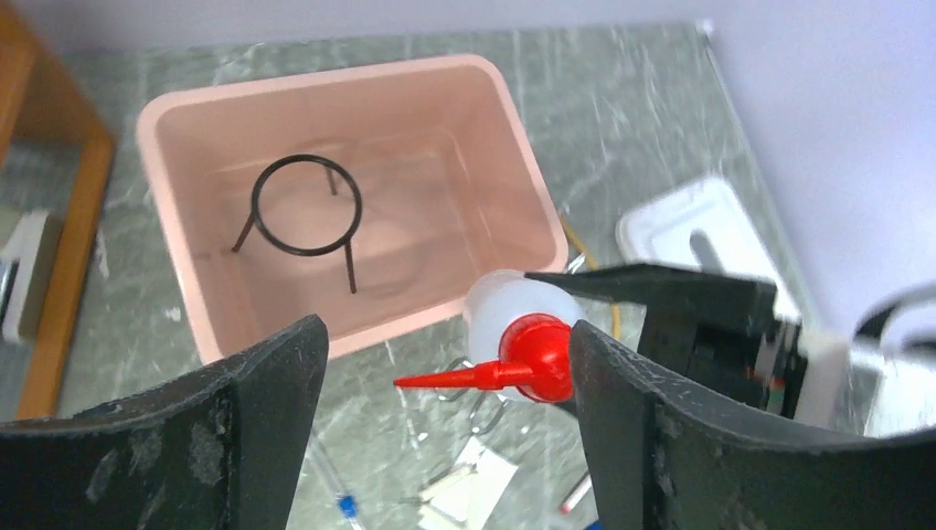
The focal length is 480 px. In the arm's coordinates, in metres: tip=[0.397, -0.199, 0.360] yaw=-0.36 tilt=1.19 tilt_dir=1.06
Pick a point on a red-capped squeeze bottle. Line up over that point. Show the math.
Red-capped squeeze bottle: pixel (524, 314)
Spot straight below the gripper: (335, 375)
Error right in the picture ~ 0.046 m
Error up in the picture ~ 0.013 m
Picture right, in the arm's axes = (cos(yaw), sin(yaw)) = (cos(-0.36), sin(-0.36)) = (0.936, -0.352)
Picture up, in the arm's axes = (-sin(yaw), cos(yaw)) = (0.352, 0.936)
Move = error right * picture right + error up * picture up = 0.046 * (0.936, -0.352) + 0.013 * (0.352, 0.936) = (0.048, -0.004) m
New position = tip + move = (0.397, -0.199) + (0.048, -0.004) = (0.445, -0.203) m
Length of the move = sqrt(0.048**2 + (-0.004)**2) = 0.048 m
Lined up before moving (within 0.02 m)? 0.048 >= 0.02, so no
